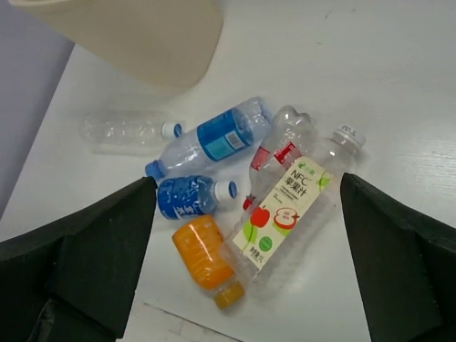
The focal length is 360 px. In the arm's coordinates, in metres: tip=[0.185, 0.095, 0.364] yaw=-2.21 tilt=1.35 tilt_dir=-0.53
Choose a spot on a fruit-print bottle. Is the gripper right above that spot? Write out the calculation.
Fruit-print bottle: at (264, 249)
Going straight down, the gripper lands at: (379, 264)
Offset right in the image: about -0.114 m
Offset up in the image: about 0.015 m
Image right, in the arm's axes = (cos(yaw), sin(yaw)) = (cos(-2.21), sin(-2.21)) = (-0.597, -0.803)
Image up, in the arm's axes = (-sin(yaw), cos(yaw)) = (0.803, -0.597)
Move = offset right * image right + offset up * image up = -0.114 * (-0.597, -0.803) + 0.015 * (0.803, -0.597) = (0.080, 0.083) m
Goal = tip + move = (0.185, 0.095) + (0.080, 0.083) = (0.265, 0.178) m
Distance to move = sqrt(0.080^2 + 0.083^2) = 0.115 m
Lined up (within 0.02 m)? 0.115 >= 0.02, so no
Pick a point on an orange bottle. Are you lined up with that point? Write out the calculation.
Orange bottle: at (199, 238)
Going straight down, the gripper lands at: (379, 264)
Offset right in the image: about -0.214 m
Offset up in the image: about 0.037 m
Image right, in the arm's axes = (cos(yaw), sin(yaw)) = (cos(-2.21), sin(-2.21)) = (-0.597, -0.803)
Image up, in the arm's axes = (-sin(yaw), cos(yaw)) = (0.803, -0.597)
Move = offset right * image right + offset up * image up = -0.214 * (-0.597, -0.803) + 0.037 * (0.803, -0.597) = (0.157, 0.150) m
Goal = tip + move = (0.185, 0.095) + (0.157, 0.150) = (0.342, 0.245) m
Distance to move = sqrt(0.157^2 + 0.150^2) = 0.217 m
Lined up (within 0.02 m)? 0.217 >= 0.02, so no
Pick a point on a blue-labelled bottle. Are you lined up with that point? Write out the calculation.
Blue-labelled bottle: at (219, 138)
Going straight down, the gripper lands at: (379, 264)
Offset right in the image: about -0.192 m
Offset up in the image: about 0.179 m
Image right, in the arm's axes = (cos(yaw), sin(yaw)) = (cos(-2.21), sin(-2.21)) = (-0.597, -0.803)
Image up, in the arm's axes = (-sin(yaw), cos(yaw)) = (0.803, -0.597)
Move = offset right * image right + offset up * image up = -0.192 * (-0.597, -0.803) + 0.179 * (0.803, -0.597) = (0.258, 0.047) m
Goal = tip + move = (0.185, 0.095) + (0.258, 0.047) = (0.443, 0.142) m
Distance to move = sqrt(0.258^2 + 0.047^2) = 0.262 m
Lined up (within 0.02 m)? 0.262 >= 0.02, so no
